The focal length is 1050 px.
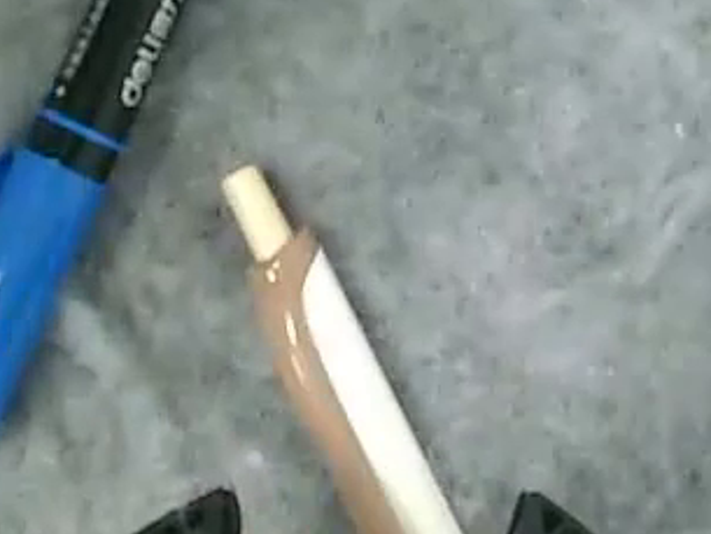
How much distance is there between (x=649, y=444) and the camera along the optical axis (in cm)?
15.0

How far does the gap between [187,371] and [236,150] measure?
3.1 cm

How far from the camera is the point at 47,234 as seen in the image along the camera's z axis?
0.438ft

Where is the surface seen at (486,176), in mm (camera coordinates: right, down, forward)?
(18, -12, 147)

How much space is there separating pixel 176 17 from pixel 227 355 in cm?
4.5

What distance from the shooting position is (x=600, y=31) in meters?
0.15

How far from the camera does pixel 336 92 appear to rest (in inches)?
5.70

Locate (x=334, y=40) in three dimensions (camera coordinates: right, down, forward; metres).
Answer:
(-0.003, -0.030, 0.145)

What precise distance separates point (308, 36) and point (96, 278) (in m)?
0.04

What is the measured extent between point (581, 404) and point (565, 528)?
0.03 meters

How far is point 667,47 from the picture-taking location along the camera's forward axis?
149mm

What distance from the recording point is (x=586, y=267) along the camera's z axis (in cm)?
14.9

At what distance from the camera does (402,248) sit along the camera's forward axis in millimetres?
146

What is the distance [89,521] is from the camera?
0.472ft

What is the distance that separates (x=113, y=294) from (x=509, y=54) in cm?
6.3

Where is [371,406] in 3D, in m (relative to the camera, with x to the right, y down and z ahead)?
(0.002, 0.019, 0.144)

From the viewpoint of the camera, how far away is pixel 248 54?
144 mm
